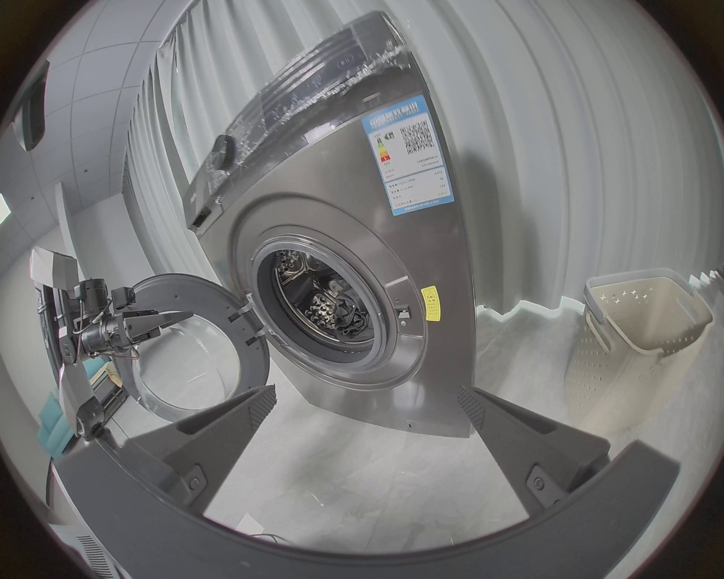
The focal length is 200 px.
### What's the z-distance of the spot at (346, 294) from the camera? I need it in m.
0.500 m

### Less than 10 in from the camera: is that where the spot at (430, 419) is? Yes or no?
no

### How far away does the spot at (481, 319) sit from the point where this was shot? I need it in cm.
81.4 cm

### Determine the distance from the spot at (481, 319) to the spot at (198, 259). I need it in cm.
191.5 cm

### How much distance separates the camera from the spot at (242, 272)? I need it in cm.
41.0 cm

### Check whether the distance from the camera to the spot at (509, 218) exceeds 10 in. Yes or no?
yes

